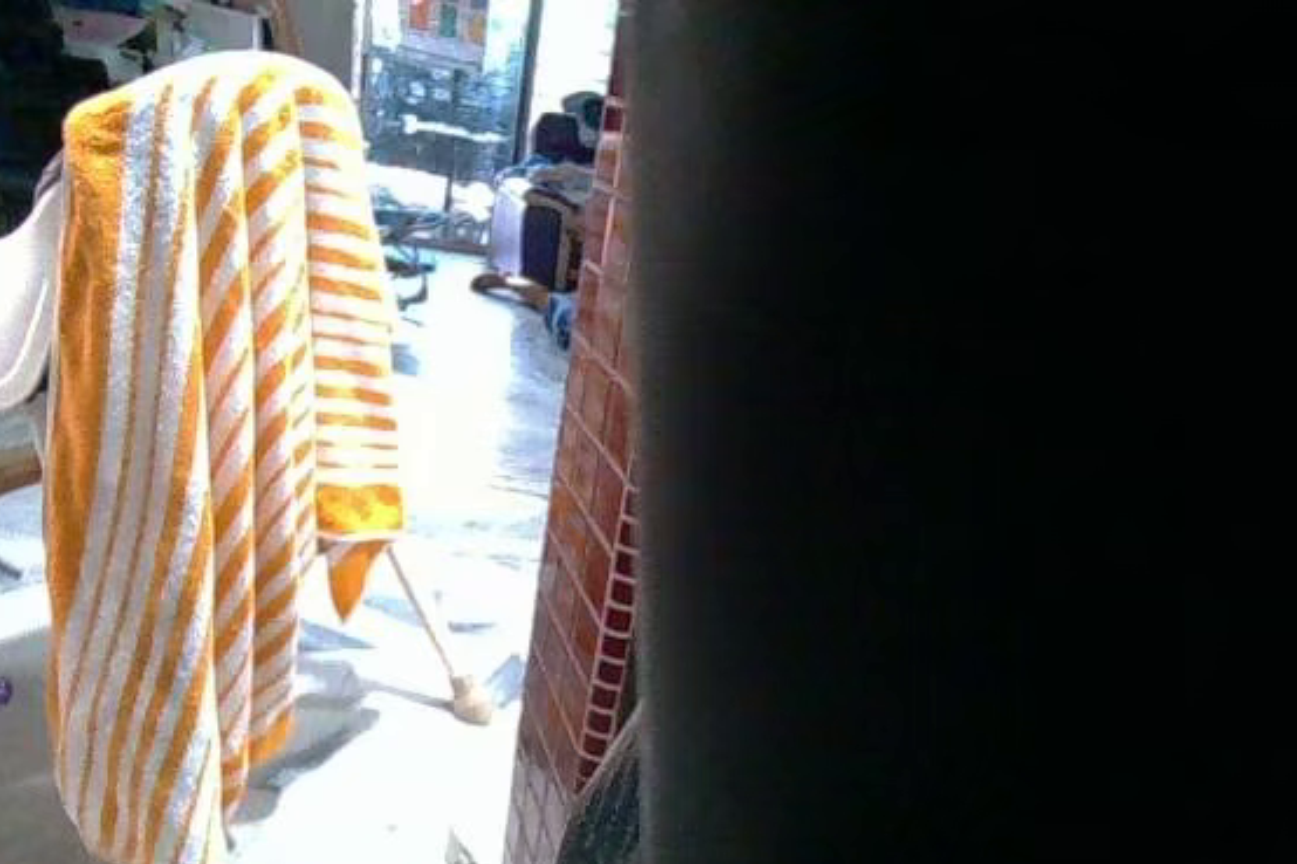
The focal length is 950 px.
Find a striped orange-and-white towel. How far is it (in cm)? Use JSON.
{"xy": [209, 422], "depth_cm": 87.3}
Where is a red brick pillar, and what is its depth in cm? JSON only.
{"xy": [584, 469], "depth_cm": 60.4}
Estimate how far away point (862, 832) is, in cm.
6.3
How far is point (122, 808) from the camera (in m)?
0.940
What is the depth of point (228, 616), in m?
0.946
